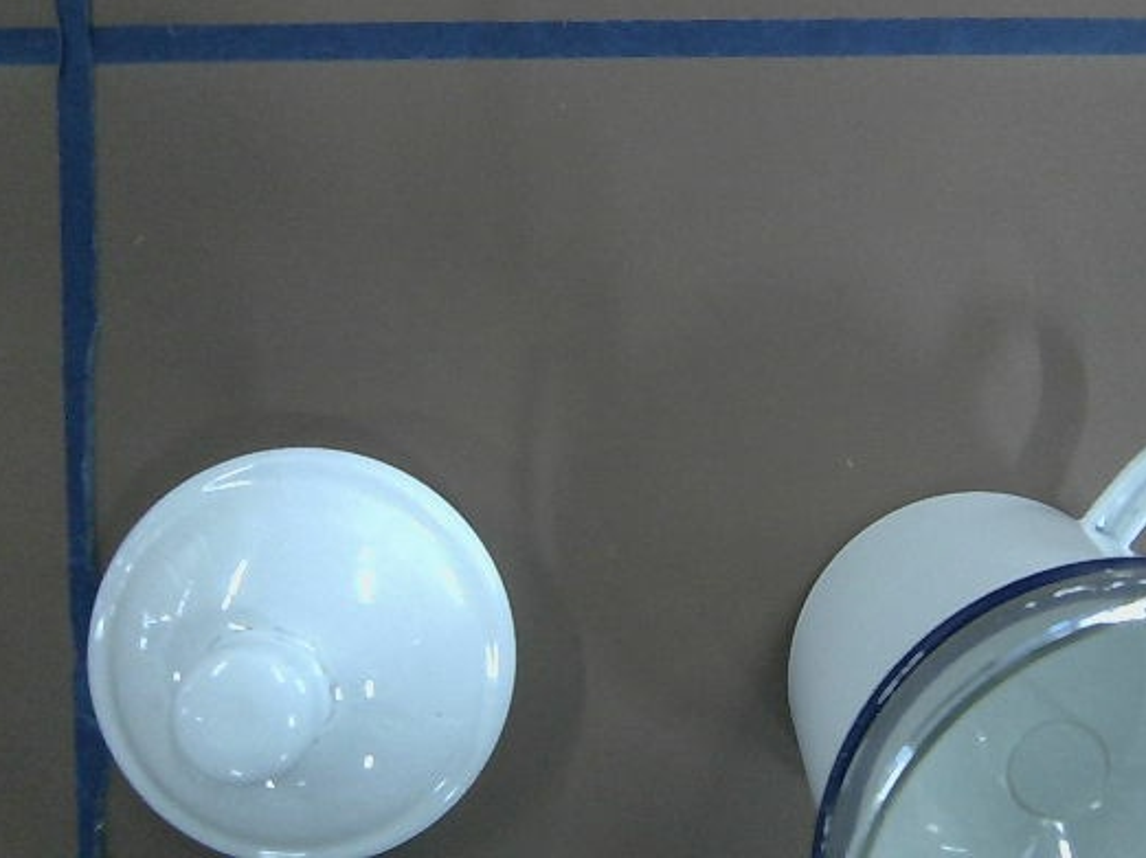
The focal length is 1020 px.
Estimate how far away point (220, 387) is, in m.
0.27
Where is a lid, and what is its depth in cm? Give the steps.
Position in the image: (304, 648)
Edges: (88, 652), (512, 652)
Apparent size = 512 − 88 = 424 px
True size ≈ 10.5 cm
Depth = focal length × true size ÷ apparent size = 1020 × 10.5 ÷ 424 = 25.3 cm
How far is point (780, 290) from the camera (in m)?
0.27
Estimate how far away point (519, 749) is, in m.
0.28
